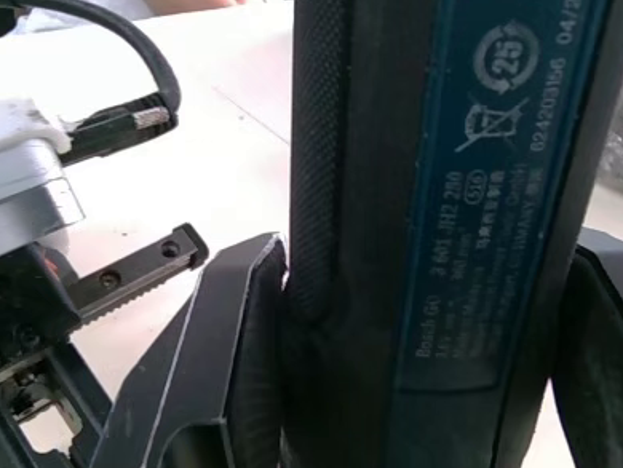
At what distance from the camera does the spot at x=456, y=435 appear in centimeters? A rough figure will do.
approximately 8 cm
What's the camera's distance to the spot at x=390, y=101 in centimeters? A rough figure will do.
approximately 6 cm
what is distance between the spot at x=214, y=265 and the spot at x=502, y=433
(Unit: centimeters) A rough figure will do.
approximately 4 cm
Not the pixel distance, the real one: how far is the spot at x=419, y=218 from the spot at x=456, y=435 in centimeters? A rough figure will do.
approximately 3 cm
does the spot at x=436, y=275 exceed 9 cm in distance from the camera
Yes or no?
no
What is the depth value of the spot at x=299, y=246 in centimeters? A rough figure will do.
approximately 7 cm
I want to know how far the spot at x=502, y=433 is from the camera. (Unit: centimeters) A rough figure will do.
approximately 8 cm
